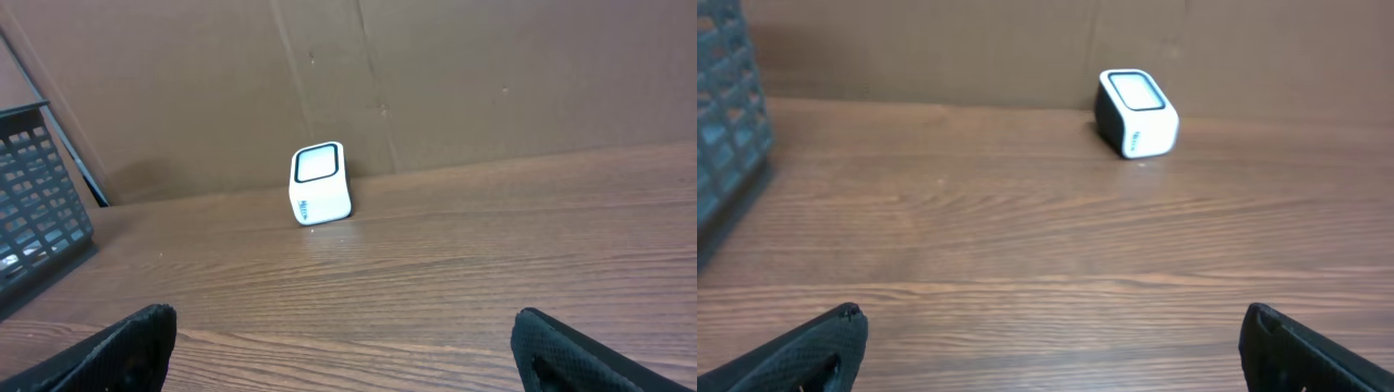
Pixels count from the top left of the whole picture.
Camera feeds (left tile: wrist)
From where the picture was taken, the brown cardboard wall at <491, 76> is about 53.3 centimetres away.
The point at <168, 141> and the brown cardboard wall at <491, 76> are 67.3 centimetres apart.
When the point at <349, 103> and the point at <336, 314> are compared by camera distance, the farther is the point at <349, 103>.
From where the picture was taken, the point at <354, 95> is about 61.2 centimetres away.
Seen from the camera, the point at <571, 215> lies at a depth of 41.0 centimetres.
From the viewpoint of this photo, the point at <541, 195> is 46.5 centimetres away.
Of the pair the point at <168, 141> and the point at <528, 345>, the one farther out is the point at <168, 141>.
